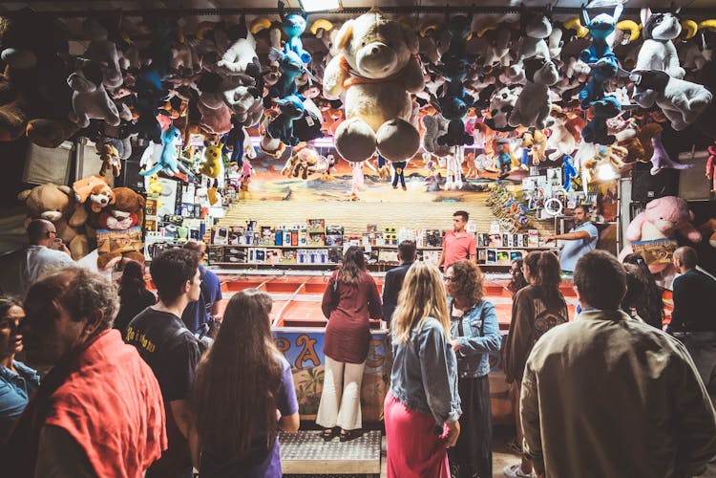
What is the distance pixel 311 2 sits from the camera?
191 cm

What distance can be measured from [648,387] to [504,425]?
234 cm

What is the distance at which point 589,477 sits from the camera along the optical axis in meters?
1.36

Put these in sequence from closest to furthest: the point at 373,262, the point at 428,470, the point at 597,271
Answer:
the point at 597,271, the point at 428,470, the point at 373,262

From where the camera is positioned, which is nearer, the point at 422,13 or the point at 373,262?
the point at 422,13

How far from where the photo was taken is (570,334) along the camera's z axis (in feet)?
4.66

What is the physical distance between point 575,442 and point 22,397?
220cm

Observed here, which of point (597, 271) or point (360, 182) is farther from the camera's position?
point (360, 182)

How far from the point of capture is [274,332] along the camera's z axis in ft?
10.9

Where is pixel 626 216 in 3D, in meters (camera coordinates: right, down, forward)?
(3.63, -0.30, 4.87)

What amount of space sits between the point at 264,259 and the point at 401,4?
19.6 feet

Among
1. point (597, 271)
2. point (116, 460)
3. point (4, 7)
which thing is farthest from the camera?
point (4, 7)

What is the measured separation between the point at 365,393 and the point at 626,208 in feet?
14.4

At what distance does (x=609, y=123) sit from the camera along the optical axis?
329 cm

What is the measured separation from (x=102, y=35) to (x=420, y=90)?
5.98 ft

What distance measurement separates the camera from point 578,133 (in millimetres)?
3225

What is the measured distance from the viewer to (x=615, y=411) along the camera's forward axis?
4.32 feet

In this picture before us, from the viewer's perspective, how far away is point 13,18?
1896mm

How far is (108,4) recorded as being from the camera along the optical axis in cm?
214

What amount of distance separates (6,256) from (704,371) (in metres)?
6.83

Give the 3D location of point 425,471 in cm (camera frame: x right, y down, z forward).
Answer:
(35, 123, 190)

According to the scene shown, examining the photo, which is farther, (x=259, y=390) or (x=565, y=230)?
(x=565, y=230)

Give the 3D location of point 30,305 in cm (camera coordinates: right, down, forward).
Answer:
(-100, 20, 110)
